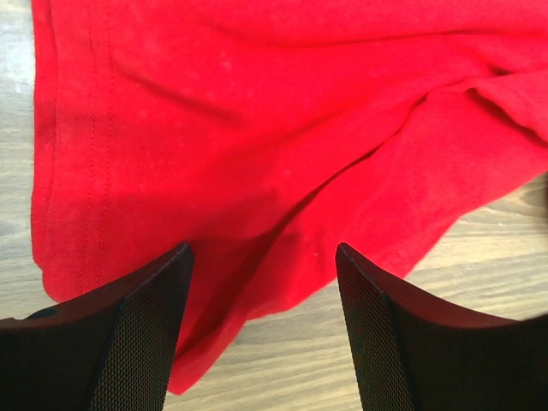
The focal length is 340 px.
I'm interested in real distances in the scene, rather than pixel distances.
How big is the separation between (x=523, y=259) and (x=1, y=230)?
0.319 m

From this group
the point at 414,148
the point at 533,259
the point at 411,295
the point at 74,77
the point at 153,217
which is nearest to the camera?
the point at 411,295

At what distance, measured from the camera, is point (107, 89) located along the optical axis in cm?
13.4

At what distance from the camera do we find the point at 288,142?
16.0 centimetres

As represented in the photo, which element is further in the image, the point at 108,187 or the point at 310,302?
the point at 310,302

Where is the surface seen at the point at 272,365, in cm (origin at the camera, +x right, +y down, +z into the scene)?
(-0.2, 9.2, 19.8)

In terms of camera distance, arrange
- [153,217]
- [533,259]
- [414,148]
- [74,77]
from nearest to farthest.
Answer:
[74,77] < [153,217] < [414,148] < [533,259]

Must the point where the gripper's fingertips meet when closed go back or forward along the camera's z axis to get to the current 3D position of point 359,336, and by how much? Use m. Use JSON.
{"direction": "back", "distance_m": 0.039}

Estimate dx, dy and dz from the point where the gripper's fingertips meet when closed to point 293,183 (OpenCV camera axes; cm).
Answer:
(1.5, -3.1, 1.5)

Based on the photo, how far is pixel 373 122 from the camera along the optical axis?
6.58 inches

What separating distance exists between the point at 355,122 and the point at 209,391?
16.6 cm

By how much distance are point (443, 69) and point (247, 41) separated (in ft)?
0.340

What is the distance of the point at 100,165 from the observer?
0.140m

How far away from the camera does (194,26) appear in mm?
136

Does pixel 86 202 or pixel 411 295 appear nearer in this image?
pixel 411 295

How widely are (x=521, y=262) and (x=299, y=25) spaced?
0.770 feet

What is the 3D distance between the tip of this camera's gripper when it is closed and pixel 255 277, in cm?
2.4

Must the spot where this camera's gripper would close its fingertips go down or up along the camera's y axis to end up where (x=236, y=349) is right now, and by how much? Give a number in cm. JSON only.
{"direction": "down", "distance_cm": 6.0}

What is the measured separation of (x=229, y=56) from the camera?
143 mm

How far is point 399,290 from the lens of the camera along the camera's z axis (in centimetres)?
9.1

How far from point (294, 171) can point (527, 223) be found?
0.189 metres

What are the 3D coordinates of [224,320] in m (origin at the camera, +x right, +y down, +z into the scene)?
(-0.026, 0.055, 0.167)

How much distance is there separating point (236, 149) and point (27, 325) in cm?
10.9

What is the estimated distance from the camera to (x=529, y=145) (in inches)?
7.60

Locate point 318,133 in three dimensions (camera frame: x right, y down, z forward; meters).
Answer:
(0.020, -0.037, 0.161)

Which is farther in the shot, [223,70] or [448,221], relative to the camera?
[448,221]

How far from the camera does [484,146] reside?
18.6cm
